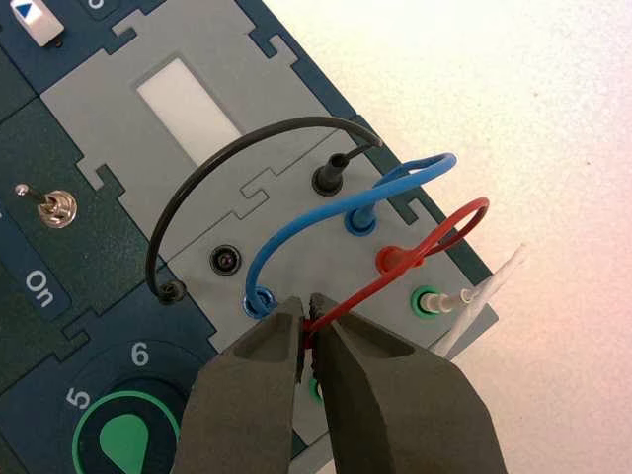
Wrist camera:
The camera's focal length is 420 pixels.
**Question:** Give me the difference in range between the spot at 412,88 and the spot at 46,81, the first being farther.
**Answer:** It's 104 millimetres farther away.

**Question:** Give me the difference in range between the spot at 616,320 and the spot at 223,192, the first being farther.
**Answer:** It's 97 millimetres farther away.

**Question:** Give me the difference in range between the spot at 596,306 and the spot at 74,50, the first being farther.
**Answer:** It's 96 millimetres farther away.

